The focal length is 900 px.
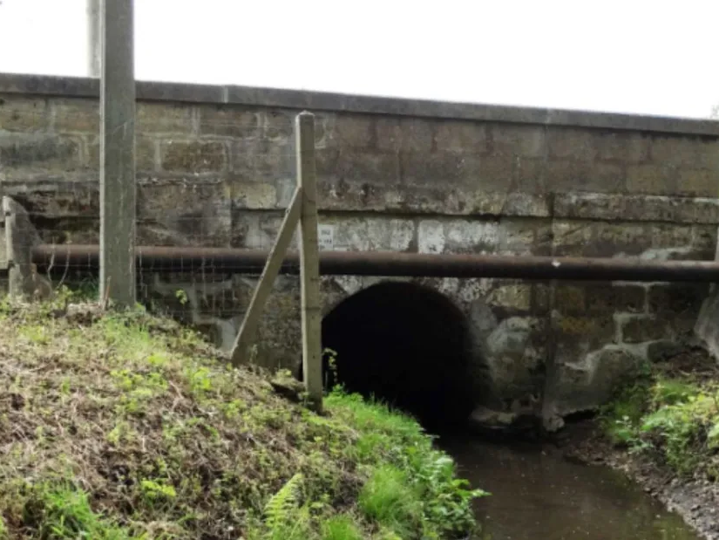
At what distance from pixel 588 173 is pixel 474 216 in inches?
49.9

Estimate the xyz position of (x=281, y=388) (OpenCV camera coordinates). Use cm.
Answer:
(-50, 77, 583)

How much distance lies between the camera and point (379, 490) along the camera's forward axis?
4988 millimetres

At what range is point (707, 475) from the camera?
6810 mm

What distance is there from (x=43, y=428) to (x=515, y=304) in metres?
5.65

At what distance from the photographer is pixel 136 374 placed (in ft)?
15.6

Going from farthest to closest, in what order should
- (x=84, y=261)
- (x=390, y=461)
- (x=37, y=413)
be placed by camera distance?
(x=84, y=261)
(x=390, y=461)
(x=37, y=413)

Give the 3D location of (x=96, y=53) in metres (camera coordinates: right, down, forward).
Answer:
(-3.50, -2.87, 11.96)

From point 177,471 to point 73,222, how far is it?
397cm

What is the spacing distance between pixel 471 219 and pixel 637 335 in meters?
2.12

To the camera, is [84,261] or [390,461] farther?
[84,261]

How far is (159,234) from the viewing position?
755 cm

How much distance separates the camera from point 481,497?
6.77 meters

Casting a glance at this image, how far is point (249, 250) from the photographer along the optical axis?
7433mm

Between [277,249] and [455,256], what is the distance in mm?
2419

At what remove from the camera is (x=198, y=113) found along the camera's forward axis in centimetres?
765

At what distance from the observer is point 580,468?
25.5 ft

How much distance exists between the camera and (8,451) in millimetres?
3480

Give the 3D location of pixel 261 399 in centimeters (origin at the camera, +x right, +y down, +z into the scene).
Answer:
(-59, 78, 542)

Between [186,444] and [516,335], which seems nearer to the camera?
[186,444]

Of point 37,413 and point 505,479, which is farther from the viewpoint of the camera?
point 505,479

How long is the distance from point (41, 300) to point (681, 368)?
233 inches

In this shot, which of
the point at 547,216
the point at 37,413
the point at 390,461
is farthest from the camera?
the point at 547,216
